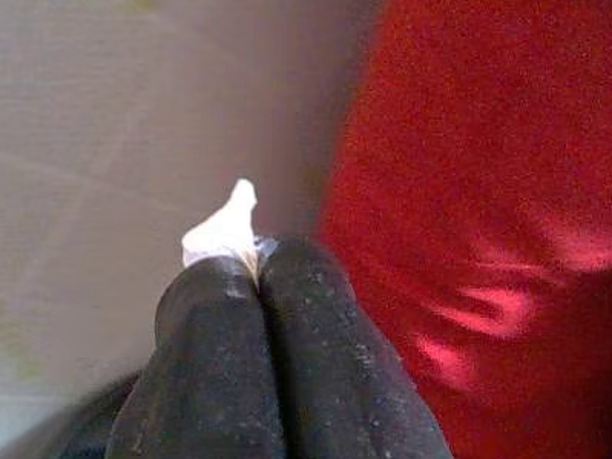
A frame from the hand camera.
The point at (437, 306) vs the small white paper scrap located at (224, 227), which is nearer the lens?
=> small white paper scrap located at (224, 227)
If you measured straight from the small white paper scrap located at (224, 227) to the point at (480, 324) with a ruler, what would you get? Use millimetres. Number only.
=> 336
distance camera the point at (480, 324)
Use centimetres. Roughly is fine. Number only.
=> 40
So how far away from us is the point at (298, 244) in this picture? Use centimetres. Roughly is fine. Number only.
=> 9
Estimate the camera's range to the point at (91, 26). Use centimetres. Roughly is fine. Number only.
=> 30
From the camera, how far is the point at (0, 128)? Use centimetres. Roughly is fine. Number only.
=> 31
